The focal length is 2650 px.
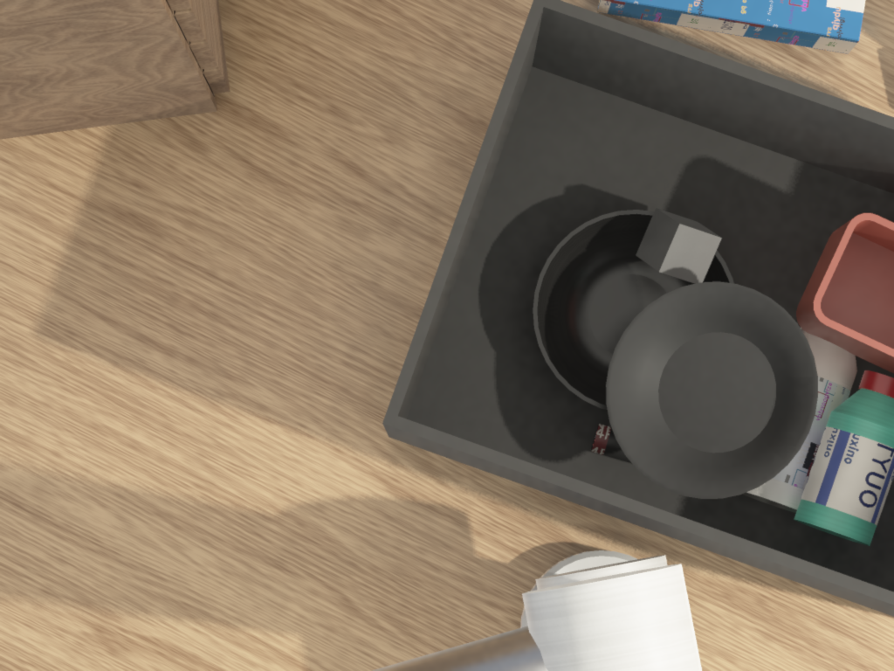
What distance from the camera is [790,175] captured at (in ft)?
6.377

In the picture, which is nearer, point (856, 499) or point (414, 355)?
point (414, 355)

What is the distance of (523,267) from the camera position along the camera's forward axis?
1938 millimetres

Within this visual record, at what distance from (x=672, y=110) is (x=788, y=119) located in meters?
0.135

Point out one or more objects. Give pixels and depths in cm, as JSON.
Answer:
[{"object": "bottle", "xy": [853, 464], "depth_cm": 183.6}, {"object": "plate", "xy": [711, 390], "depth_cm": 183.8}]

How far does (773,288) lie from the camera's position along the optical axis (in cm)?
193.7

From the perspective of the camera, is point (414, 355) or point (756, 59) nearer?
point (414, 355)

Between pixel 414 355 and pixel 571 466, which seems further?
pixel 571 466

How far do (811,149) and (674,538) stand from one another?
11.73 inches

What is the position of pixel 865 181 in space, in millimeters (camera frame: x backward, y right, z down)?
(-1934, 306, -113)

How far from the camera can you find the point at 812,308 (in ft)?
5.946

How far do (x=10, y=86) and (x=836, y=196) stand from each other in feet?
1.999

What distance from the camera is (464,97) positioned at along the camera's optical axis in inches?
76.79

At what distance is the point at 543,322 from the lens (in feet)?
6.239

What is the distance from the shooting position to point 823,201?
194.2 centimetres

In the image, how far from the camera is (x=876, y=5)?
1957 millimetres

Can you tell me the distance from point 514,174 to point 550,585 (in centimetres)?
34.8

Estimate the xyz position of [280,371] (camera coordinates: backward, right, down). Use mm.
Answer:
(-1934, -122, 26)
